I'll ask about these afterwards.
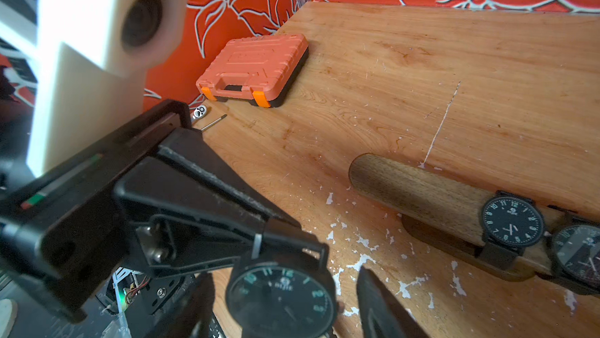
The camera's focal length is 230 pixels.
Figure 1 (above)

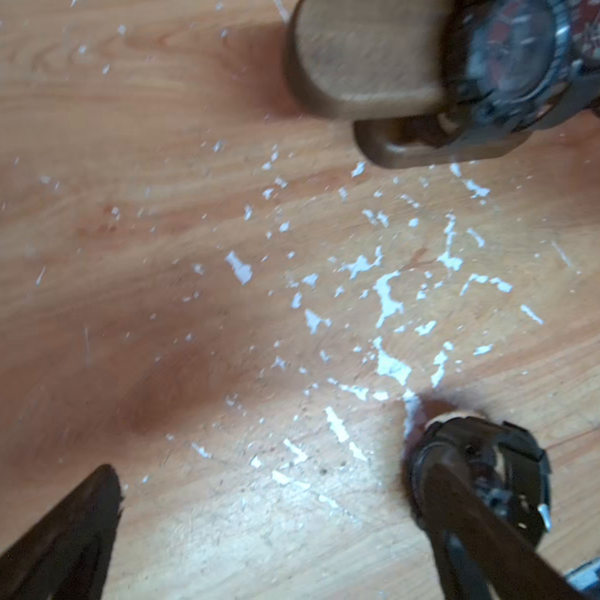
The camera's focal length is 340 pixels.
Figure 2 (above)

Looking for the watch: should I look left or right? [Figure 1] right
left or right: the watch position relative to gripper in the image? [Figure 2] right
